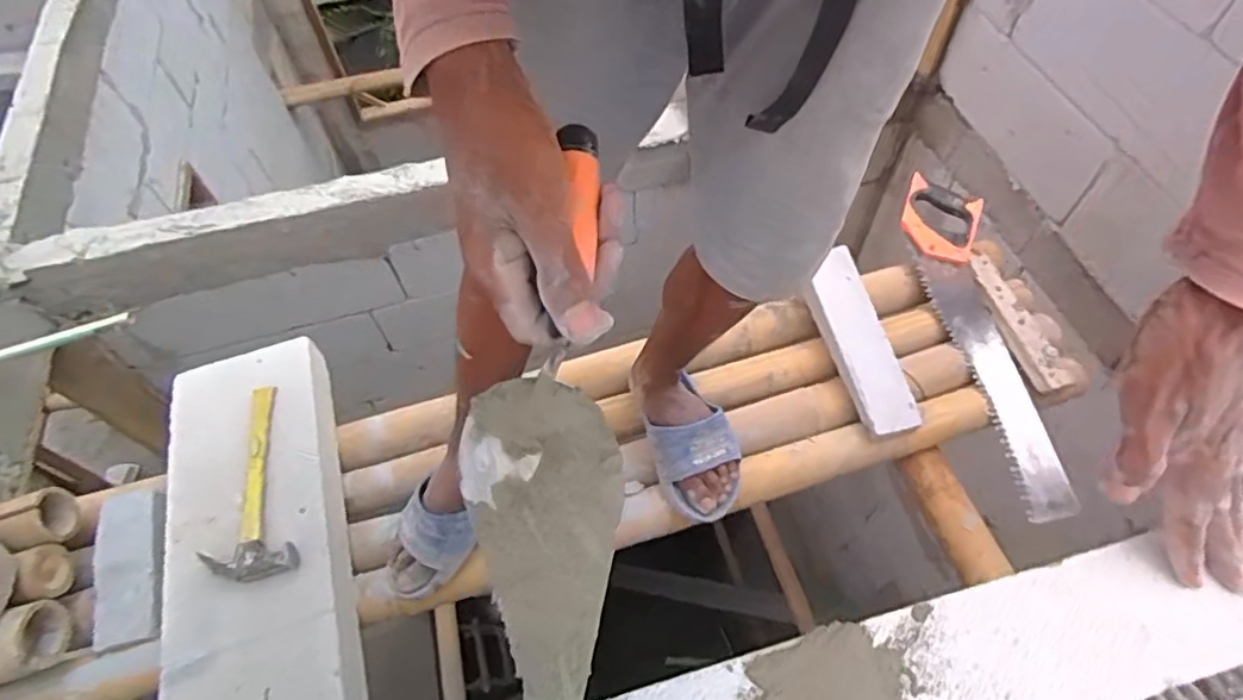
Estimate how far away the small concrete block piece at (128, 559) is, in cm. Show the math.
Edges: (130, 490), (124, 647)
Actual span ≈ 20.6 cm
Apparent span = √((130 − 124)² + (647 − 490)²) = 157 px
Focal length ≈ 670 px
Distance = focal length × actual span / apparent span = 670 × 20.6 / 157 = 87.9 cm
